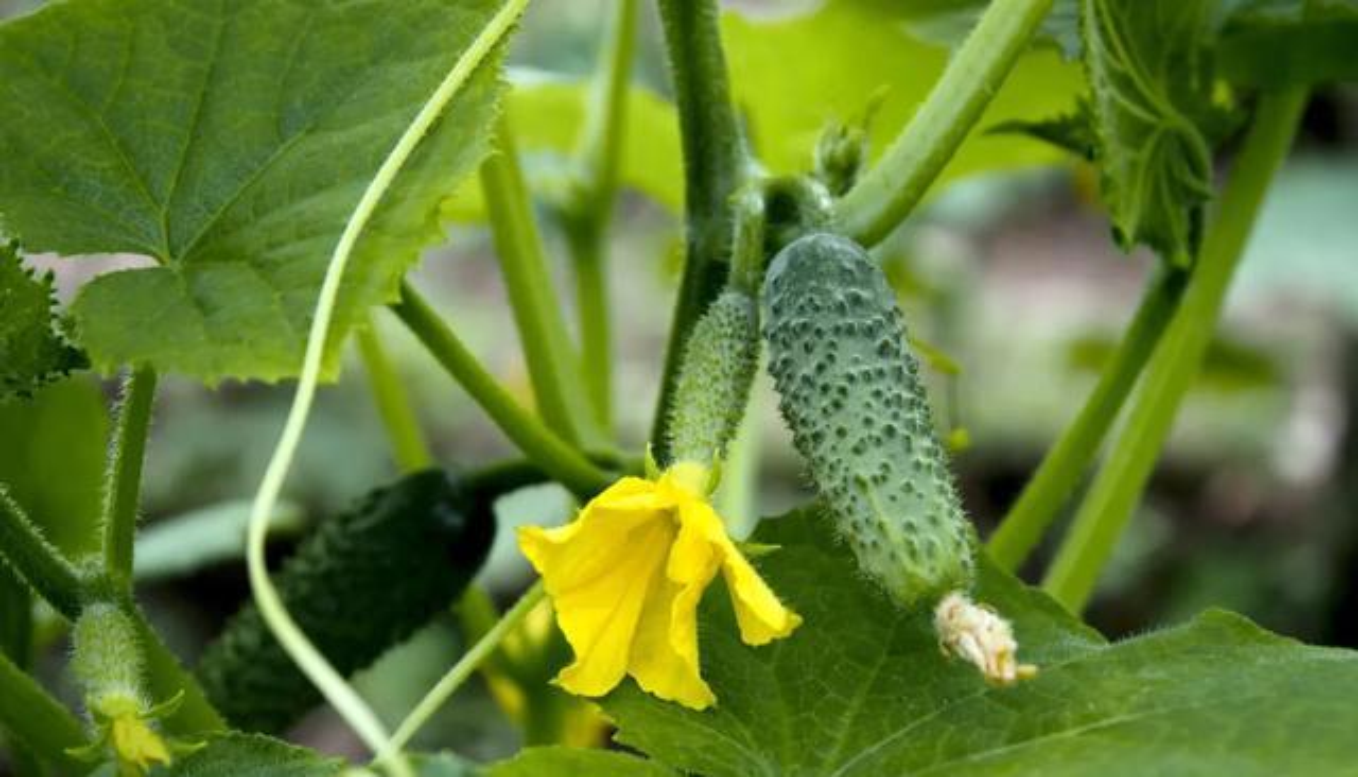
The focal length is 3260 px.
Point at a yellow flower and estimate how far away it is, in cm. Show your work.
Pixel: (648, 586)
Endpoints: (525, 527), (762, 644)
Apparent size = √((762 - 525)² + (644 - 527)²) = 264 px
Real size ≈ 4.9 cm
Distance = focal length · real size / apparent size = 3260 · 4.9 / 264 = 60.5 cm
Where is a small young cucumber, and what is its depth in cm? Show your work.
Pixel: (864, 417)
Endpoints: (801, 238), (932, 603)
Apparent size = √((932 - 801)² + (603 - 238)²) = 388 px
Real size ≈ 7.2 cm
Distance = focal length · real size / apparent size = 3260 · 7.2 / 388 = 60.5 cm
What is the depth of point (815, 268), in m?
0.62
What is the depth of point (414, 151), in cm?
60.6
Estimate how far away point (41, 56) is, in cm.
61.6
